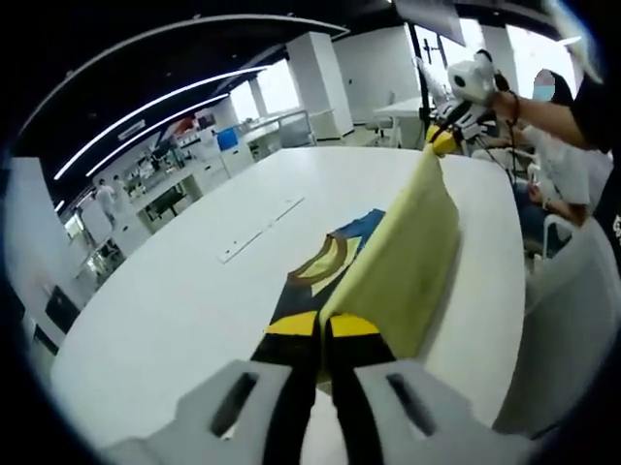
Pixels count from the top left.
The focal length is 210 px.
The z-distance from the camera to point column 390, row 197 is 0.49 meters.
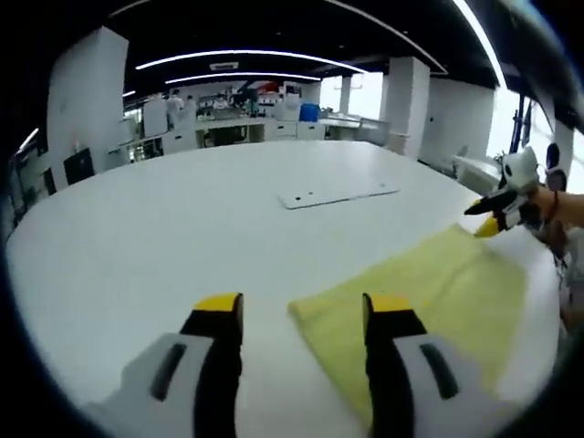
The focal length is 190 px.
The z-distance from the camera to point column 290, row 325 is 0.15 meters.
